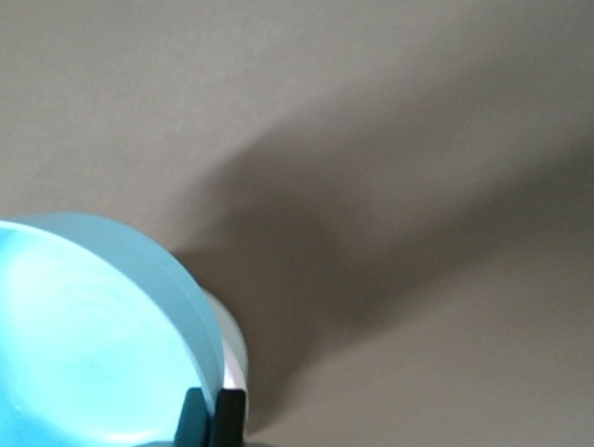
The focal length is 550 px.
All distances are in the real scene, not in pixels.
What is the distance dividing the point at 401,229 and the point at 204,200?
105 mm

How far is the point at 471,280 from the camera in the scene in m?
0.283

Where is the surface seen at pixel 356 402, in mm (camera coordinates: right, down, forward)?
(33, 101, 313)

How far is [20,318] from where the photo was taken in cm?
18.6

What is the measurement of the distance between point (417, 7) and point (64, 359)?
0.211 metres

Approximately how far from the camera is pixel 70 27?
281mm

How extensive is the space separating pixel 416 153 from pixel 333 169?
0.133 ft

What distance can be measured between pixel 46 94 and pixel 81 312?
0.534ft

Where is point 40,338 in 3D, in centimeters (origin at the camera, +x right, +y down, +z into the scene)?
(-9.2, 4.1, 18.9)

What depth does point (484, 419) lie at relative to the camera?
0.303 metres

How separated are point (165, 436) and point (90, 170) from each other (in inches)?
6.56

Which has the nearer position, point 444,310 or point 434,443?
point 444,310

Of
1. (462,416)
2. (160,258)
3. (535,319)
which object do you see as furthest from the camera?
(462,416)

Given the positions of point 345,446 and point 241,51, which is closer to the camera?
point 241,51

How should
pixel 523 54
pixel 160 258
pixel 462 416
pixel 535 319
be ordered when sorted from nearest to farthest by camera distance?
pixel 160 258 < pixel 523 54 < pixel 535 319 < pixel 462 416

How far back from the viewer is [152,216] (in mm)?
303

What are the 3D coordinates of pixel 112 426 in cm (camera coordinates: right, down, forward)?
(-6.8, 7.4, 19.6)

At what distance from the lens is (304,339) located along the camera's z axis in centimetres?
30.8

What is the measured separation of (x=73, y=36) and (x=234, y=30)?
0.293 ft

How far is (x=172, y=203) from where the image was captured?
299mm

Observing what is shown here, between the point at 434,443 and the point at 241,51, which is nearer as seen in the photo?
the point at 241,51

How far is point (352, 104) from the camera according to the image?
0.883ft

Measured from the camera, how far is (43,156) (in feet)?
0.998
